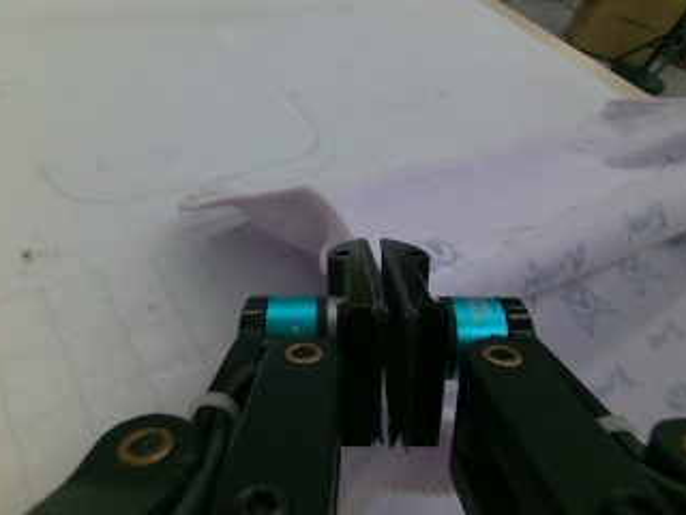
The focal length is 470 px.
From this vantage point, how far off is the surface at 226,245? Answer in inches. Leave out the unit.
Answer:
7.9
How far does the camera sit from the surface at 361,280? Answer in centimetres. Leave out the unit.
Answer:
8.8
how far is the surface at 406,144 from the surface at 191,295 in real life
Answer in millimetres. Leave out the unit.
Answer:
169
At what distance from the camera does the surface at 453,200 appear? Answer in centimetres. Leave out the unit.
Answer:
25.8
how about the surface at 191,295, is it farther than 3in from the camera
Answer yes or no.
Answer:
Yes.
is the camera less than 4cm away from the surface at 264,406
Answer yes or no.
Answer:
No.
